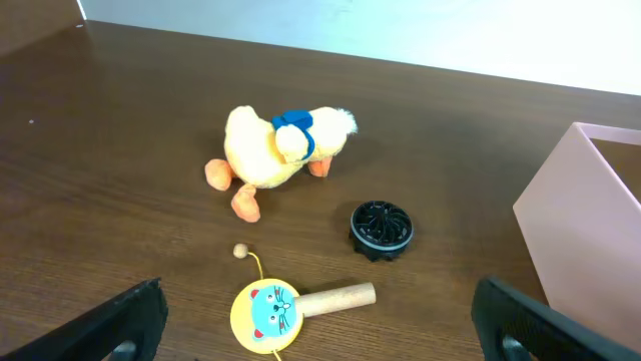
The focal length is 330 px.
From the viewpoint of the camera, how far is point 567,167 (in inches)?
10.22

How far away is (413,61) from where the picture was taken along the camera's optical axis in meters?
0.576

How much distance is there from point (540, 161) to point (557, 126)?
4.27 inches

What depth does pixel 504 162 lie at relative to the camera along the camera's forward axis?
38.3cm

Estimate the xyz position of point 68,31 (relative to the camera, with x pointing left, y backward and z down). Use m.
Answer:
(0.450, -0.571, -0.265)

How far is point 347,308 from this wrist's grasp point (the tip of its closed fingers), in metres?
0.148

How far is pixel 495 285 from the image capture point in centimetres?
8.5

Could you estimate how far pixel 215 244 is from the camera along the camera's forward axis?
0.270m

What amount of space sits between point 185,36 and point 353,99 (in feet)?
1.158

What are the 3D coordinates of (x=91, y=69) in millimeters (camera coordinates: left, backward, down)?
(341, -476, -165)

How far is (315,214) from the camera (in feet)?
0.994

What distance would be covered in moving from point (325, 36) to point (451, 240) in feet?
1.413

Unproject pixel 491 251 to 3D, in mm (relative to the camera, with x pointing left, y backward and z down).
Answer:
(-150, -287, 62)

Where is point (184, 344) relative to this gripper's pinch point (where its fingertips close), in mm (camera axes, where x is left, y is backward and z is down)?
(89, -117, 73)

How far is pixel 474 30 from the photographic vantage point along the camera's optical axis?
52.7 centimetres

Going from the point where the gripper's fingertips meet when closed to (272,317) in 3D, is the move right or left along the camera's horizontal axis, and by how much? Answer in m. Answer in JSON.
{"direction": "left", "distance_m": 0.032}

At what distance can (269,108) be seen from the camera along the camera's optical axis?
1.419 feet

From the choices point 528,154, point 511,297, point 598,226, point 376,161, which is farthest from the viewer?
point 528,154

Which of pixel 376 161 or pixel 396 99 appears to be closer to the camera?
pixel 376 161

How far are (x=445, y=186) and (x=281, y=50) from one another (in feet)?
1.269

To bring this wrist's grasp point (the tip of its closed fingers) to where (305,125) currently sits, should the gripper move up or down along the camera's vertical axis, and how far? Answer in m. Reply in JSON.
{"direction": "up", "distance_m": 0.082}

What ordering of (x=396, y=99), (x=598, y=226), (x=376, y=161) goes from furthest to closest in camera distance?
1. (x=396, y=99)
2. (x=376, y=161)
3. (x=598, y=226)

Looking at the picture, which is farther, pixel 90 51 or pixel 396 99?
pixel 90 51

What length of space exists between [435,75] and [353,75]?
0.473ft

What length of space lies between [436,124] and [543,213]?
0.189m

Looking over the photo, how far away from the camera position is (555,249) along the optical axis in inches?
10.09

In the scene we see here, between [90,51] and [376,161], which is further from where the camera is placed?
[90,51]
